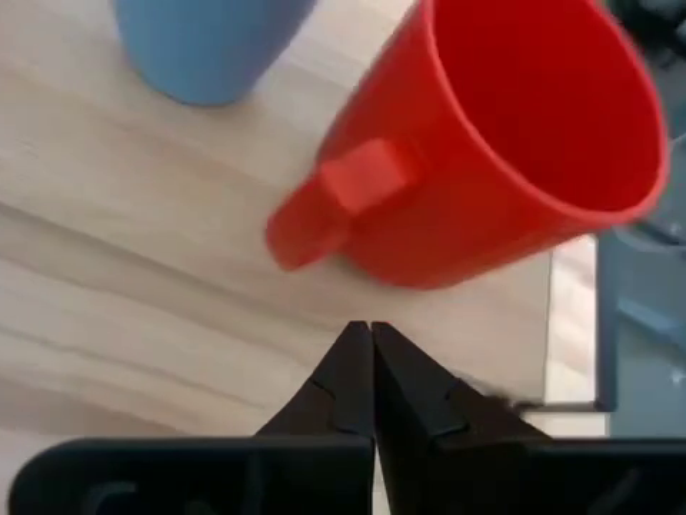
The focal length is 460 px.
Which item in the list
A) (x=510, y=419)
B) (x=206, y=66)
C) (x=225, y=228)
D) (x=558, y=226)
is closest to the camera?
(x=510, y=419)

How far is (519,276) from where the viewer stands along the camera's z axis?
237 mm

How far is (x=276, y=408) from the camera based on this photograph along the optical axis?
0.179m

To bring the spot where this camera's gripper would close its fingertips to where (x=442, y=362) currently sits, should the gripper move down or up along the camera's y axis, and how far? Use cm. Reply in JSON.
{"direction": "down", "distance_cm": 2.9}

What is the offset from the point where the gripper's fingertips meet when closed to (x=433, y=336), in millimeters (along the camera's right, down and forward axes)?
(34, 17, 103)

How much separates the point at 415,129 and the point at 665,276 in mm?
2496

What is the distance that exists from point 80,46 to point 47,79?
0.019 m

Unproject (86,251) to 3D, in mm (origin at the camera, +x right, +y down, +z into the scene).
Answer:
(-93, -2, 164)

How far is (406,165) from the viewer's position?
0.415ft

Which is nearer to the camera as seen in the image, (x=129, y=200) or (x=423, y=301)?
(x=129, y=200)

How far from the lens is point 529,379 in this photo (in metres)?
0.228

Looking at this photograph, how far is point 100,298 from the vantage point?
6.41 inches

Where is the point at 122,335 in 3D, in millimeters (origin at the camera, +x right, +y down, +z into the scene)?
(-80, 28, 164)

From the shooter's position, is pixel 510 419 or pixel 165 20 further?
pixel 165 20

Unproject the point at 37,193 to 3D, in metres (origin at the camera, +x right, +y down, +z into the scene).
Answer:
(-0.108, -0.023, 0.160)

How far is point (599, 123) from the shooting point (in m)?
0.166

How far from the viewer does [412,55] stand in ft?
0.415

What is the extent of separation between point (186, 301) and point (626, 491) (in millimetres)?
159

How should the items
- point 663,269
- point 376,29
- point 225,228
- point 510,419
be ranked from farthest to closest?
point 663,269, point 376,29, point 225,228, point 510,419

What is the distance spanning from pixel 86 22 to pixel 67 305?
10.8 centimetres

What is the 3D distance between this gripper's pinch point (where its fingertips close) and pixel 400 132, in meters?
0.061

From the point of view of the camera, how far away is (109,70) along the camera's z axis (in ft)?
0.566

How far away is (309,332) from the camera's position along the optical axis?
19.0cm

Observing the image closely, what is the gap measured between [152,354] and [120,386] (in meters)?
0.015

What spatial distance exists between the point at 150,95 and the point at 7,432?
5.15 inches

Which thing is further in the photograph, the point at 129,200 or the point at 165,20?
the point at 129,200

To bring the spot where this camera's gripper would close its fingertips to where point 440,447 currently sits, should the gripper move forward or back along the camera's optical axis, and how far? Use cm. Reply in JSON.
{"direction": "back", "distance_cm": 5.0}
